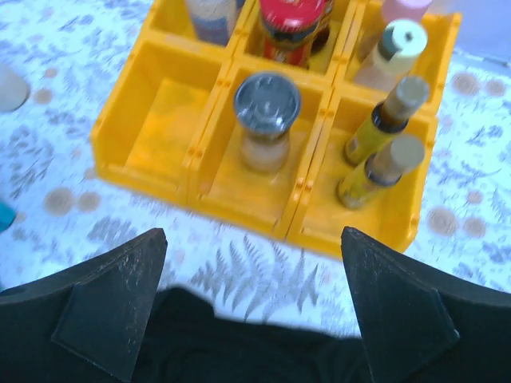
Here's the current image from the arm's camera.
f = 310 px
Tell me if the grey-lidded jar at [267, 116] is further right than the fingers. Yes.
Please estimate the fingertips' distance from the cream-capped bottle at [391, 52]. I need it in mm. Reply in plain English. 283 millimetres away.
How far forward of the tool tip is the grey-lidded jar at [267, 116], along the tool axis, in mm? Reply in plain English. Around 156 millimetres forward.
